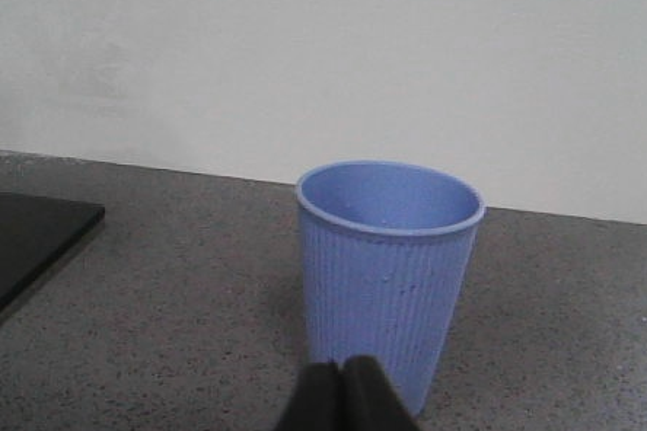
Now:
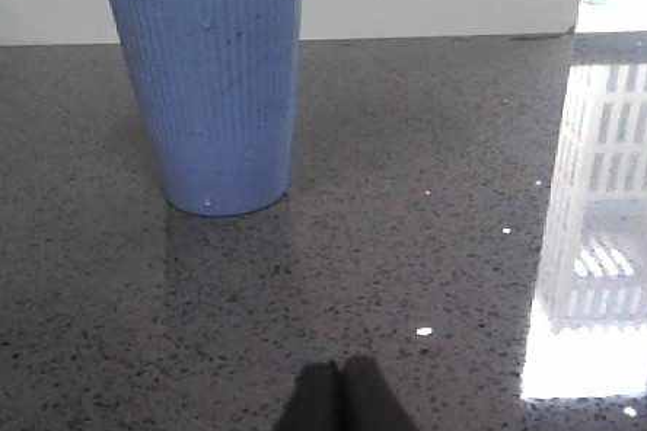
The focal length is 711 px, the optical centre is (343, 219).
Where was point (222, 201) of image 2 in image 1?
hidden
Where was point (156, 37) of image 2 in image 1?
[338, 278]
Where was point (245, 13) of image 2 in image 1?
[422, 273]
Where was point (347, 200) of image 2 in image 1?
[482, 428]
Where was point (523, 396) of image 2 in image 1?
out of view
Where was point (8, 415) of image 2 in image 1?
out of view
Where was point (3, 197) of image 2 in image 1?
[165, 364]
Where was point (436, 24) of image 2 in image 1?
[576, 206]
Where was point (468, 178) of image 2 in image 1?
[605, 420]
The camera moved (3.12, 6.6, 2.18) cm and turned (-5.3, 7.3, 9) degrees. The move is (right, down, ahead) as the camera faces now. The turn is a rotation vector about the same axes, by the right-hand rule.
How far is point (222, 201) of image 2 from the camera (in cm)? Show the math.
Same point in image 1: hidden, so can't triangulate
Estimated depth ≈ 29.8 cm
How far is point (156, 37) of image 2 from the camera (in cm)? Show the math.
Same point in image 1: (338, 278)
Lens distortion: small
Without the rotation = (338, 278) rotated by (5.3, -7.3, -9) degrees = (252, 220)
Parallax in y = 220 - 37 = 183 px
Pixels from centre = 220 - 219 = 1 px
Depth = (focal length · move down - pixels from centre · move ahead) / parallax = (711 · 6.6 - 1 · 2.18) / 183 = (4692.6 - 2.18) / 183 = 4690.42 / 183 = 25.6 cm
